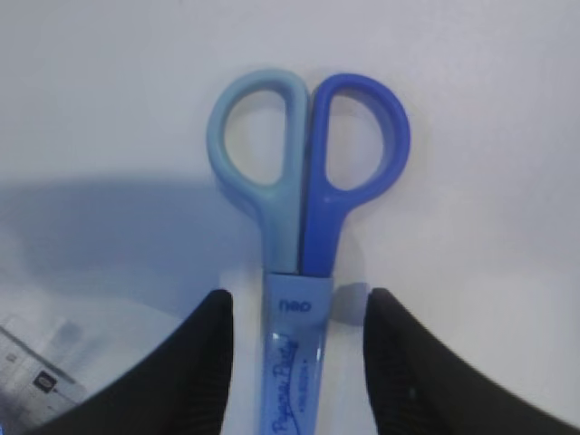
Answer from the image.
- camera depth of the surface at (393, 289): 13.0 centimeters
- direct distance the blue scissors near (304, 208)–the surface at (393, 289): 3.7 centimeters
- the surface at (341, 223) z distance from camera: 12.1 centimeters
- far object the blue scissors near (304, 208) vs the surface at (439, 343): the blue scissors near (304, 208)
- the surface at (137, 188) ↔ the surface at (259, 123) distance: 3.9 centimeters
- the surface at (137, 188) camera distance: 12.5 centimeters
